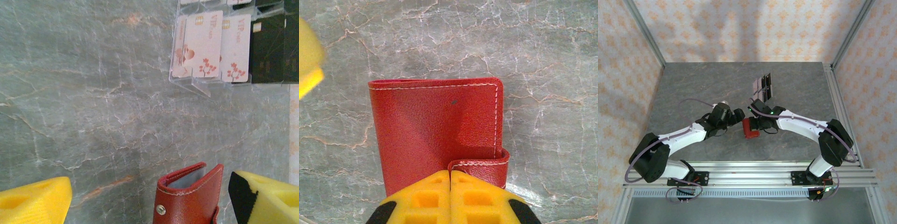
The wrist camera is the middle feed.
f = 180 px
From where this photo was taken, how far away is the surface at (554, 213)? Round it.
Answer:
Around 6 in.
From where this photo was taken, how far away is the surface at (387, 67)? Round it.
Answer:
Around 7 in.
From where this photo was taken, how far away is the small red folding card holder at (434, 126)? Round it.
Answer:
Around 4 in.
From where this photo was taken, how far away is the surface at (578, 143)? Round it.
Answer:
Around 6 in.
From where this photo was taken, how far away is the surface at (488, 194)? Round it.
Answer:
Around 3 in.
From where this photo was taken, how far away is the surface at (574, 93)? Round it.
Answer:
Around 6 in.
